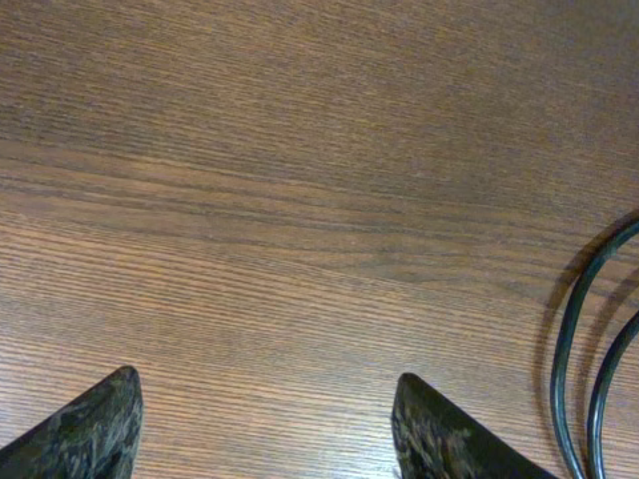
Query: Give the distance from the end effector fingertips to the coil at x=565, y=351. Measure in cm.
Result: That's about 17.7 cm.
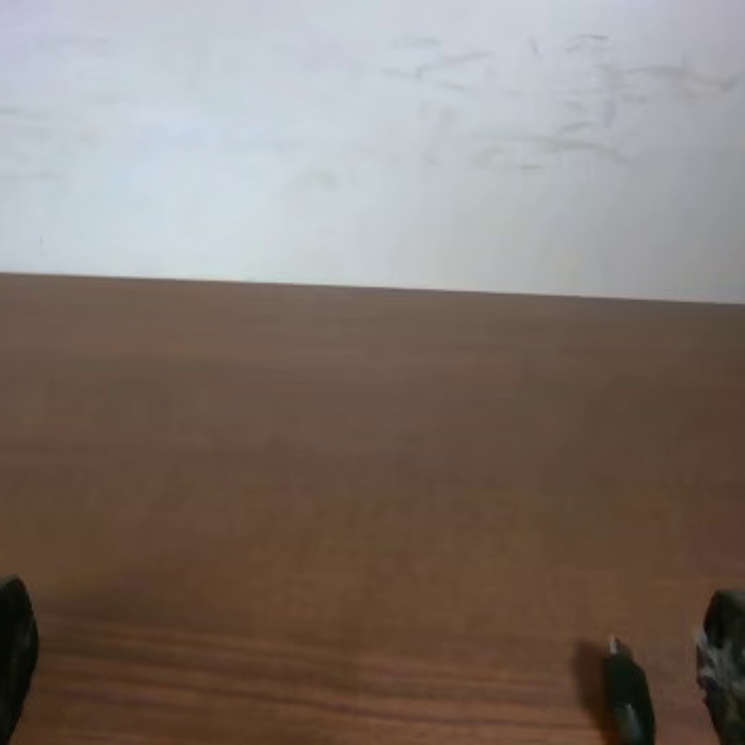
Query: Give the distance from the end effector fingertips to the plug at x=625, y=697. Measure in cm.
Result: That's about 20.7 cm.
